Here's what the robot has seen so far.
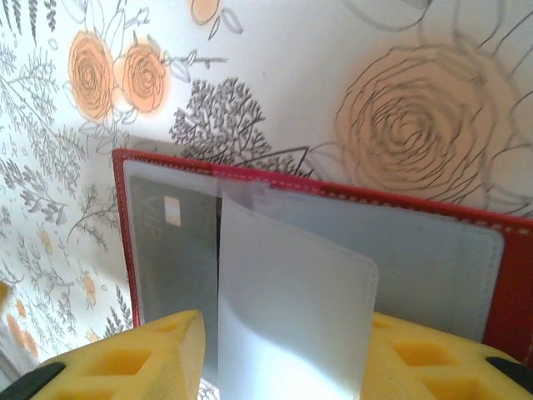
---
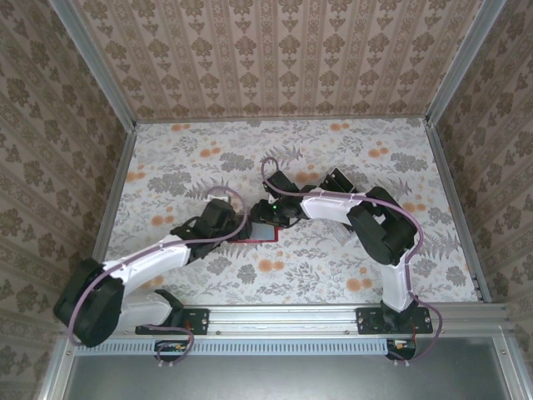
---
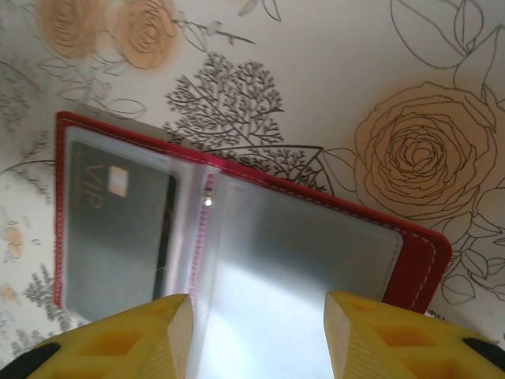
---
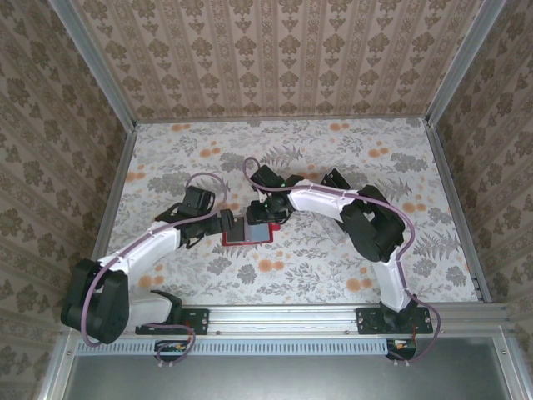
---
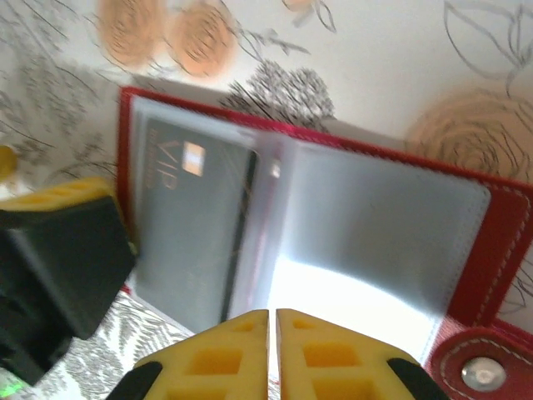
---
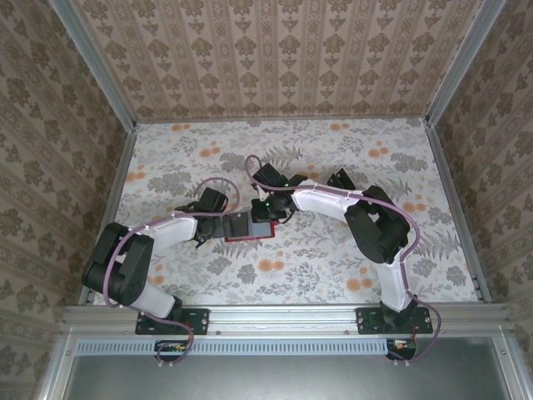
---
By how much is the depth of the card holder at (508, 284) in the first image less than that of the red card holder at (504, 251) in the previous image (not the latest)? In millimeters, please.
22 mm
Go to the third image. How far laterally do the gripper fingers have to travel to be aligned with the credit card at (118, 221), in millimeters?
57 mm to the left
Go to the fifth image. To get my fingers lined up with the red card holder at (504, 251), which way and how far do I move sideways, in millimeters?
67 mm to the right
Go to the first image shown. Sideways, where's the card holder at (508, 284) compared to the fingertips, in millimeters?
52 mm to the right
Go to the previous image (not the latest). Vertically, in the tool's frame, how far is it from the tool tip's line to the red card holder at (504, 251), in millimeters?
19 mm up
